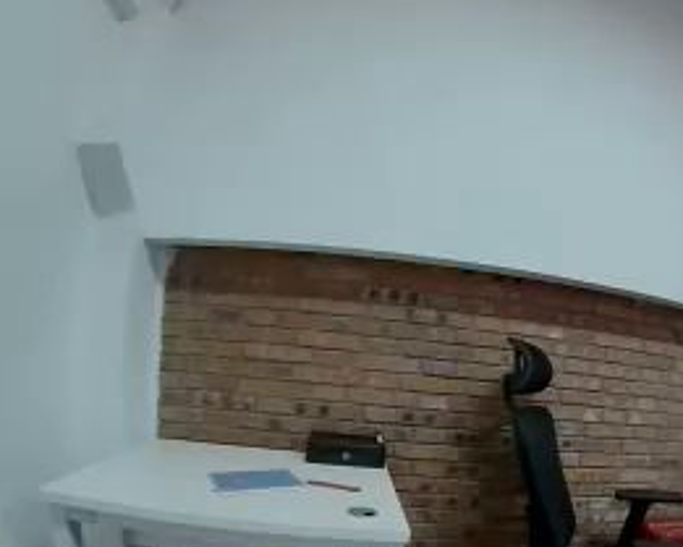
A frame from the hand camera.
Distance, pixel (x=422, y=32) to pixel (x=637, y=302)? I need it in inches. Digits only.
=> 50.7
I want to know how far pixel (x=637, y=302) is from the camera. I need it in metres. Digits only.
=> 1.342
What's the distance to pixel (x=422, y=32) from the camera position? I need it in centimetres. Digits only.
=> 139.4
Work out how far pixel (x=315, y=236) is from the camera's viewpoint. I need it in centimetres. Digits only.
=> 124.5
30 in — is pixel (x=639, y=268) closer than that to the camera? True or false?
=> False.
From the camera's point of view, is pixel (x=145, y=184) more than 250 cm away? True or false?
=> False.
